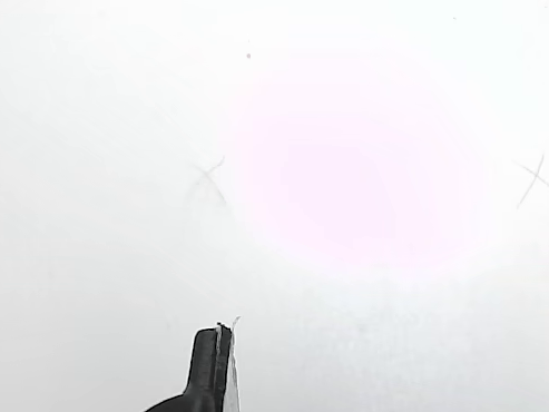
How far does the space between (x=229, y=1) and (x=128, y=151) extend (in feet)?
0.271

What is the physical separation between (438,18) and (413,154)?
0.071 meters

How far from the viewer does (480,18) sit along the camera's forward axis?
32.4 centimetres

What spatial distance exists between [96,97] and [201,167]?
0.178ft

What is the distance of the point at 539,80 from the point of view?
312 millimetres

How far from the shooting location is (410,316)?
267mm

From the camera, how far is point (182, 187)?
0.284 meters

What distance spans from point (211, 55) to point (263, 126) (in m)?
0.040

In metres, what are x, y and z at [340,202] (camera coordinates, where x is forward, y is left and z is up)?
(0.284, -0.024, 0.001)

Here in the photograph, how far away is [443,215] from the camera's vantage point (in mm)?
284

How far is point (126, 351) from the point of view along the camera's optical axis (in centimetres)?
25.8

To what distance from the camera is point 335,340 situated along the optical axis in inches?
10.35

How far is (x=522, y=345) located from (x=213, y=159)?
0.134 m

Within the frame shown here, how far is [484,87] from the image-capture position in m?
0.308

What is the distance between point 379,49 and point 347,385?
140 millimetres

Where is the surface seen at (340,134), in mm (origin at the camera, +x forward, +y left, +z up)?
(296, -25, 28)

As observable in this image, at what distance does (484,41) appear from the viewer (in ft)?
1.045

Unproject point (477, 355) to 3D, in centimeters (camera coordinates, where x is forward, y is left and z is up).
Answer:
(26.2, -7.2, -5.3)
